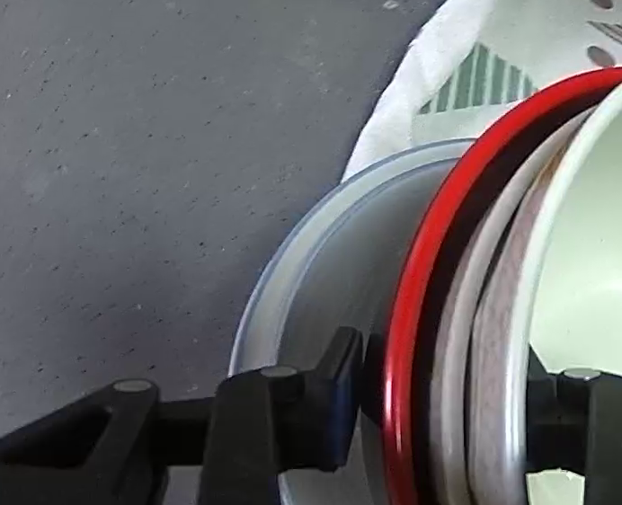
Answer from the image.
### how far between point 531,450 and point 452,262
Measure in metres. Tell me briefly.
Straight line: 0.039 m.

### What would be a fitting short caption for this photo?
Black gripper at nested round dishes

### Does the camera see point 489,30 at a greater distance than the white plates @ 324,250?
yes

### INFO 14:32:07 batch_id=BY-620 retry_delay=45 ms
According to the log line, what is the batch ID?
The batch ID is BY-620.

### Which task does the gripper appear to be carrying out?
Grasping the rims of dishes

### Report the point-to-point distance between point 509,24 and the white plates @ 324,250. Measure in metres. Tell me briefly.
About 0.180 m.

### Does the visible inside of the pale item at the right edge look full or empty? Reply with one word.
Empty

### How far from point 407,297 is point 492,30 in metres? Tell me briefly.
Roughly 0.233 m.

